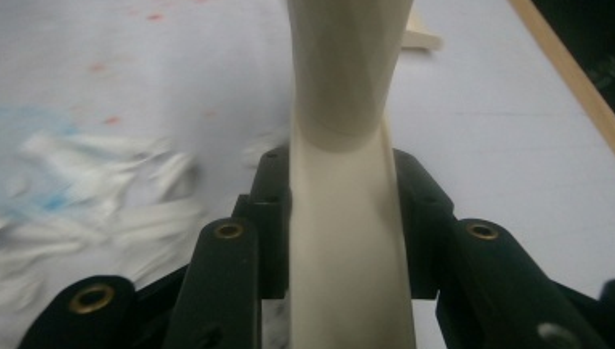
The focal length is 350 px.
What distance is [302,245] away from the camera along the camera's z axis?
82 millimetres

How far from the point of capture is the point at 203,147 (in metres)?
0.156

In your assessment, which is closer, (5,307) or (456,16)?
(5,307)

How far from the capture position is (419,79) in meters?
0.236

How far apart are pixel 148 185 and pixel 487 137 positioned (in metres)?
0.209

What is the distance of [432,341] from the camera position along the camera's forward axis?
5.81 inches

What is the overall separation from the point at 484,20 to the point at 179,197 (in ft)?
1.020

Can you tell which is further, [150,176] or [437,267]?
[150,176]

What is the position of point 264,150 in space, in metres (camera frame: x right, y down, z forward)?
(-0.021, -0.012, 0.166)

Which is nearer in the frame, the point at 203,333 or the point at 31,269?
the point at 203,333

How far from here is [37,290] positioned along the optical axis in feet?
0.365

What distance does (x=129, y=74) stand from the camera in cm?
16.0

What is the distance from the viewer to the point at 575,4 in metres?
1.228

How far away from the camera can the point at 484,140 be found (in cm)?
23.0

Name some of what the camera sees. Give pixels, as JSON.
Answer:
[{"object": "brush", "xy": [344, 95]}]

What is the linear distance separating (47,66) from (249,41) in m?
0.098

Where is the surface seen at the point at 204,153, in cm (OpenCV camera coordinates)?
(-4.6, -0.9, 15.5)

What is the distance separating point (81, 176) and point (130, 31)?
83 mm
